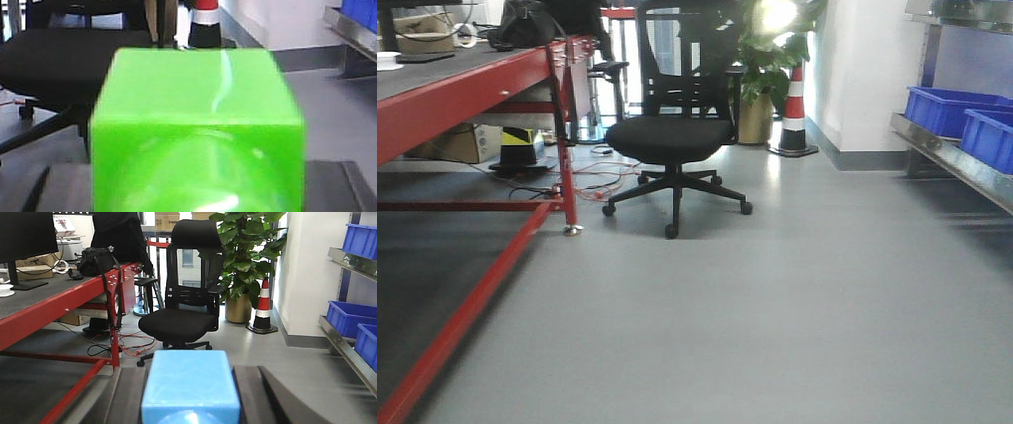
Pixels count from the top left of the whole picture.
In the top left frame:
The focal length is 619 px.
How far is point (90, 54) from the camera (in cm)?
195.8
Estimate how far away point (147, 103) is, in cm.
9.3
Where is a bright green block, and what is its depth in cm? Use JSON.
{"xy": [198, 192], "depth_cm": 7.7}
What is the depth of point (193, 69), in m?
0.107
